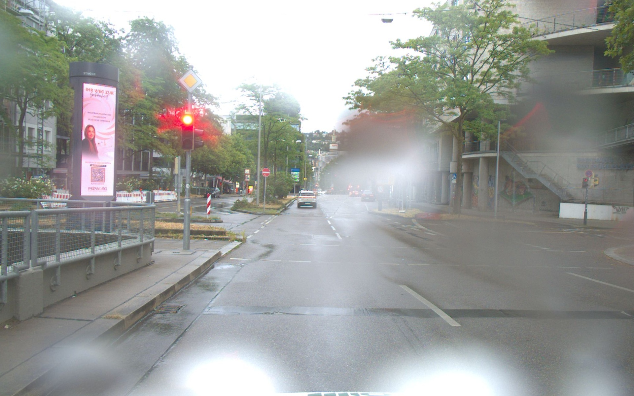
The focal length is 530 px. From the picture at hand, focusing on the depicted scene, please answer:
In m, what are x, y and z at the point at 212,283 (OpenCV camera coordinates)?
(-1.91, 1.47, 9.27)

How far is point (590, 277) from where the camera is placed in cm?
1068

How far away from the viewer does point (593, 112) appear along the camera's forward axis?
4609cm

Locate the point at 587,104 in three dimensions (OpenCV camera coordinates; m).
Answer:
(20.78, -6.74, 41.81)

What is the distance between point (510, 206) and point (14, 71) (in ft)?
121

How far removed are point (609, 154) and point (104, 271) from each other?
127 feet

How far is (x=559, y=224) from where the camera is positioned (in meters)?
31.1

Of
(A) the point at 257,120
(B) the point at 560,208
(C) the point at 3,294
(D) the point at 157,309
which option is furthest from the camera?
(A) the point at 257,120

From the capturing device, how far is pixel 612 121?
43.0m

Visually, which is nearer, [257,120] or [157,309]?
[157,309]

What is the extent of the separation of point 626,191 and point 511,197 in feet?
29.1

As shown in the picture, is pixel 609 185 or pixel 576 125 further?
pixel 576 125

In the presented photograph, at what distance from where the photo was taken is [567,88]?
1538 inches

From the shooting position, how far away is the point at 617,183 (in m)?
38.0

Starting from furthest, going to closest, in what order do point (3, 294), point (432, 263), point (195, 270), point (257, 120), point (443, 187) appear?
1. point (443, 187)
2. point (257, 120)
3. point (432, 263)
4. point (195, 270)
5. point (3, 294)

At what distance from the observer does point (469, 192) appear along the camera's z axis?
5314cm

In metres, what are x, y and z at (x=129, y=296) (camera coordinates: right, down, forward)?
(-2.59, 1.31, 7.17)

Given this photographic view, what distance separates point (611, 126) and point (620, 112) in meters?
1.67

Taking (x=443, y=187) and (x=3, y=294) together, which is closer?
(x=3, y=294)

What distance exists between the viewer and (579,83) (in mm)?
41690

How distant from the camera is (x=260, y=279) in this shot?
31.9 feet

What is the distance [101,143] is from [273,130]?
4204 cm

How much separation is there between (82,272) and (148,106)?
46.8 metres
